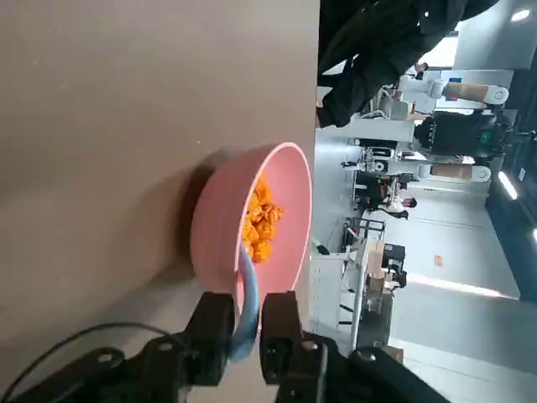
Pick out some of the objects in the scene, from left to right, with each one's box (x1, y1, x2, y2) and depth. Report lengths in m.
- pink bowl: [190, 143, 312, 309], 0.194 m
- orange food pieces: [242, 175, 284, 263], 0.290 m
- white desk: [310, 239, 371, 351], 2.536 m
- white desk: [333, 117, 414, 142], 1.959 m
- cardboard box: [366, 241, 385, 279], 2.418 m
- cardboard box: [382, 346, 404, 364], 2.732 m
- cardboard box: [430, 163, 472, 181], 1.895 m

